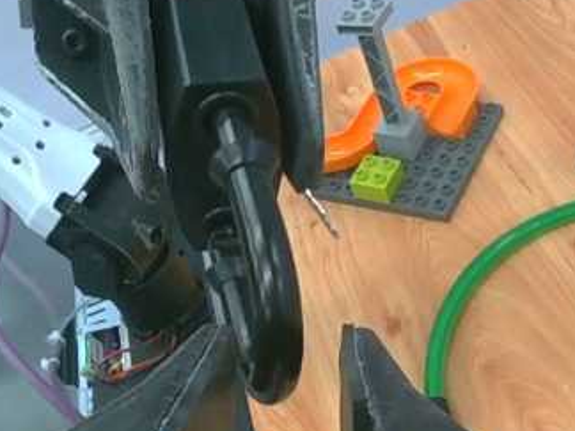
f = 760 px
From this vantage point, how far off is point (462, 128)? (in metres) 0.628m
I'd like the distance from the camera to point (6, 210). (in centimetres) 71.8cm
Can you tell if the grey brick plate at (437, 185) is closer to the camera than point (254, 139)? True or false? false
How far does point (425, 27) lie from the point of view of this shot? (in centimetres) 76.9cm
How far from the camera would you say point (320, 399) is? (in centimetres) 51.6cm
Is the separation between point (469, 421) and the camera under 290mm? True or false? false
